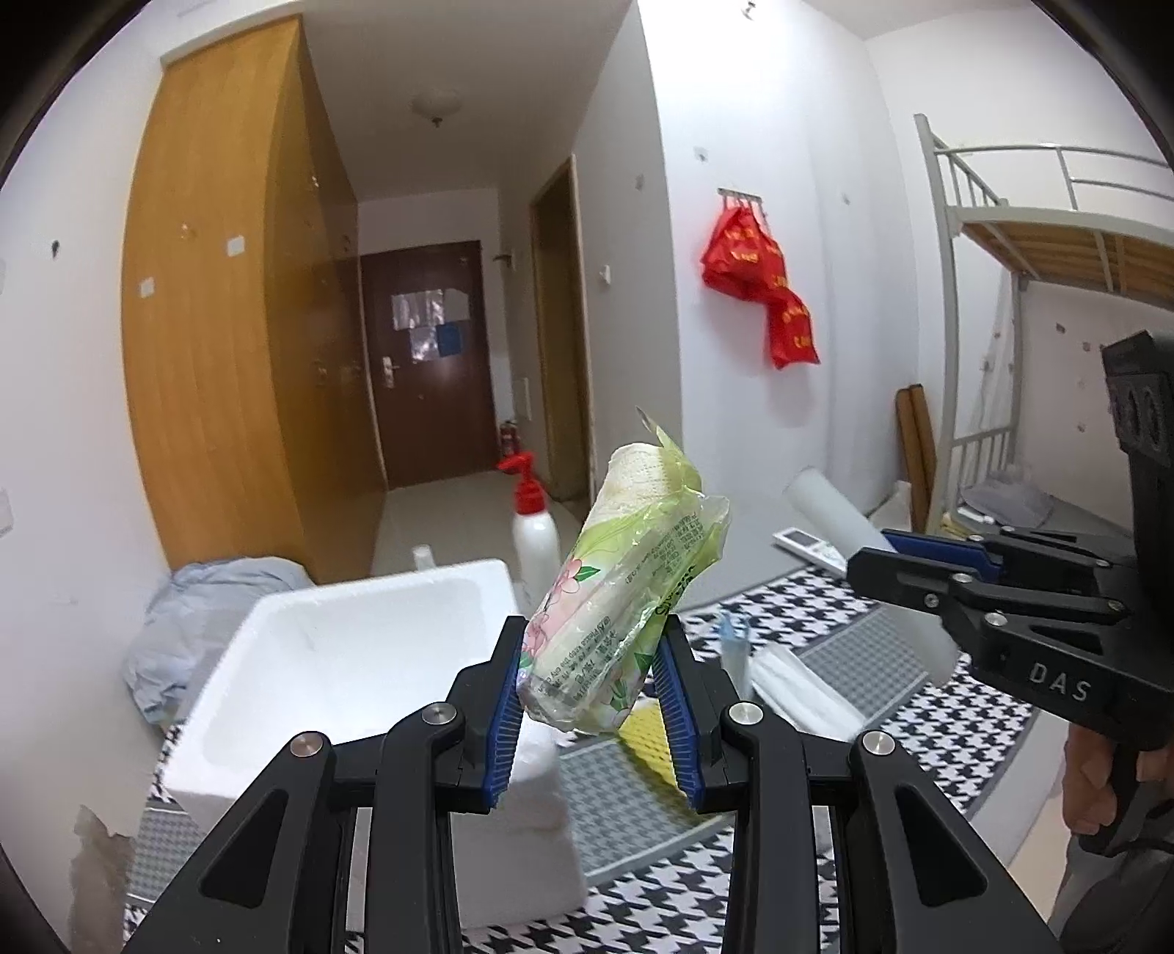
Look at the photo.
If the green-and-white tissue pack is tapped gently on its left side as the camera sees it, so it shifts a bit, are the paper towel roll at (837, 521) and the green-and-white tissue pack closer together or further apart afterwards?
Answer:
closer together
To stop the green-and-white tissue pack from being pushed sideways into the paper towel roll, which side of the green-and-white tissue pack should a stopper go on, right or left, as the camera sees it?
Answer:
right
If pixel size alone were used to judge real size, would that method overestimate or underestimate the green-and-white tissue pack relative to the paper towel roll?
Answer:
overestimate
Is it false that the paper towel roll is closer to the camera than the green-and-white tissue pack?
Answer:
yes
